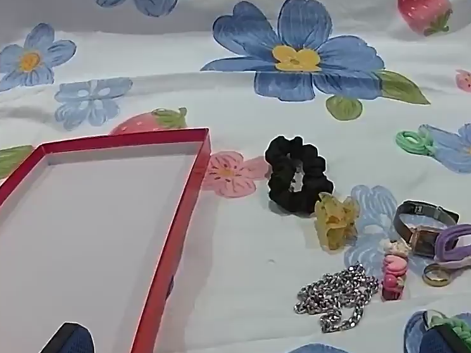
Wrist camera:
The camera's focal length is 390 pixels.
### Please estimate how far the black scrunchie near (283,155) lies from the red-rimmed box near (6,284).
27 cm

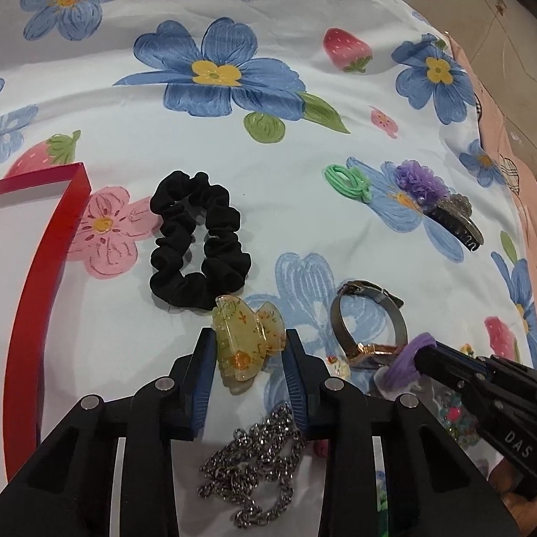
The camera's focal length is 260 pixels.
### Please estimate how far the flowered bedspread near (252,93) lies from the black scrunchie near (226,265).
26 cm

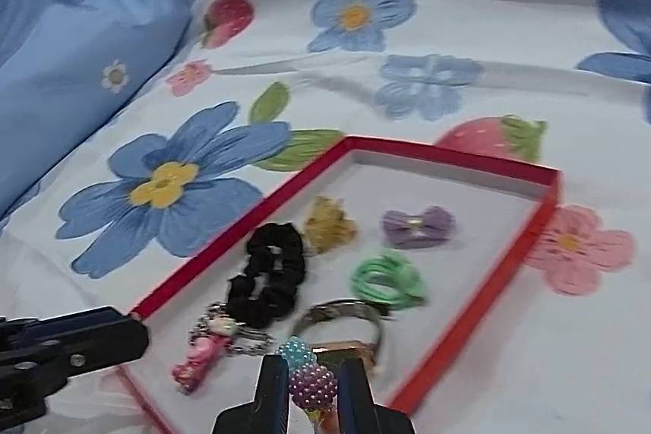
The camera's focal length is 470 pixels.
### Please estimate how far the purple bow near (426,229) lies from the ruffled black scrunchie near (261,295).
12 cm

